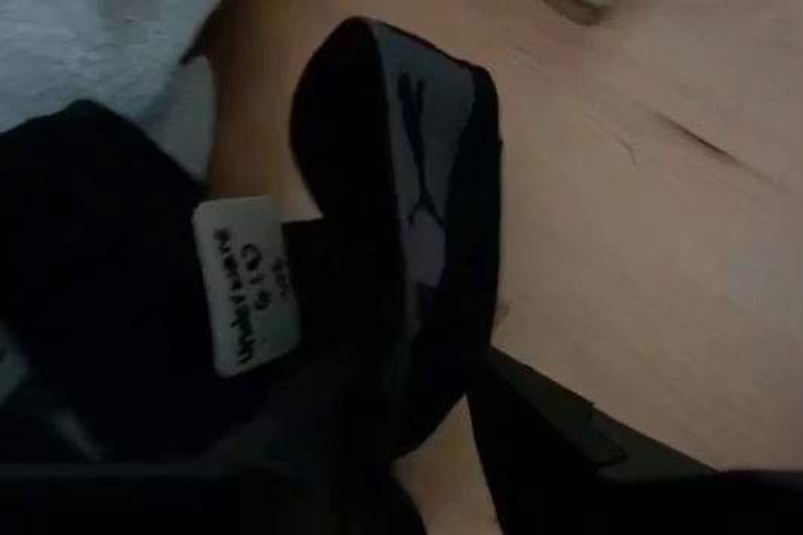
What distance along the pointing axis separates the jaws from the white cloth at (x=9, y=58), in m? Answer in JSON. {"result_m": 0.047}
Across and up/down, how far is the white cloth from where the TCP is pointing, in m? Answer in JSON. Positive means right and down. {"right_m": -0.107, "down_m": -0.064}
